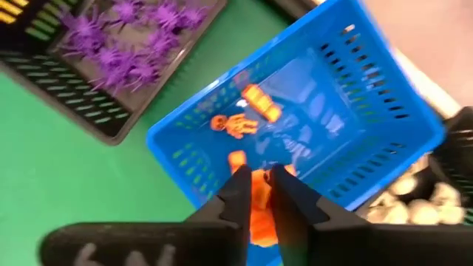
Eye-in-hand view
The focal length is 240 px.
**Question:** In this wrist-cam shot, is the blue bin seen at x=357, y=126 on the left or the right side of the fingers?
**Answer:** Should be right.

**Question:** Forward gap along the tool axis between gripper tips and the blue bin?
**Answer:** About 3.7 inches along the axis.

